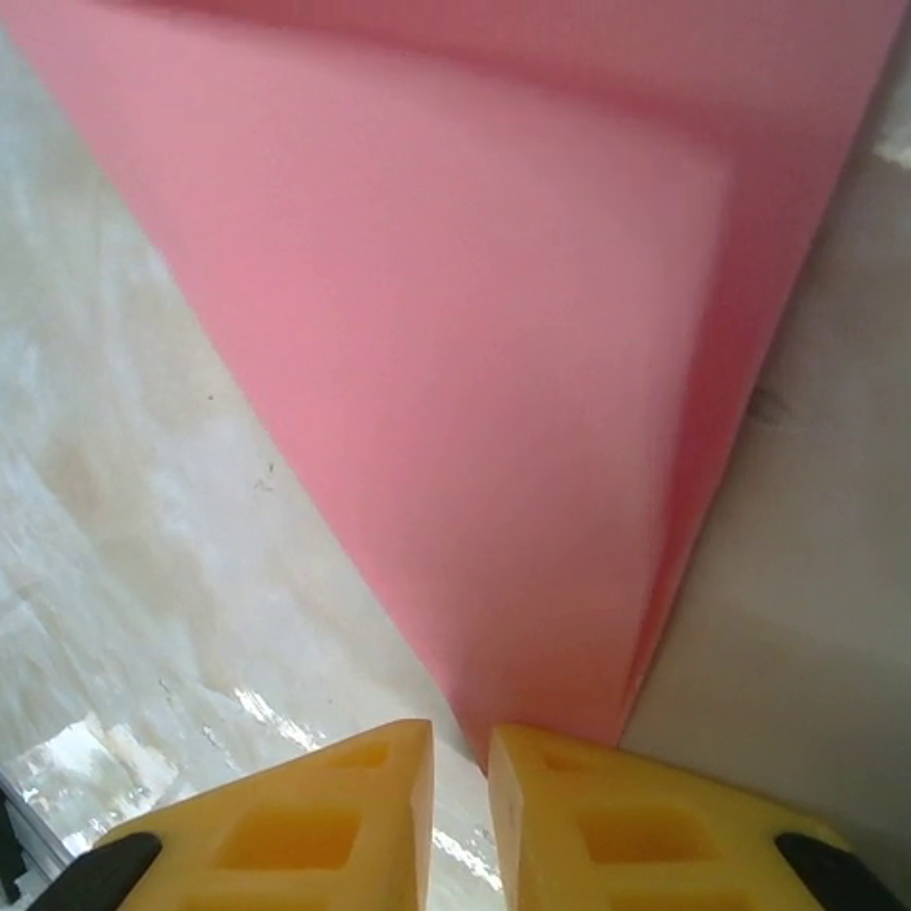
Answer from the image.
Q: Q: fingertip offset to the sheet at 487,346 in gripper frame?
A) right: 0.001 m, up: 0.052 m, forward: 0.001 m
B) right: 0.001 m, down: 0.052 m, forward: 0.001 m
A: A
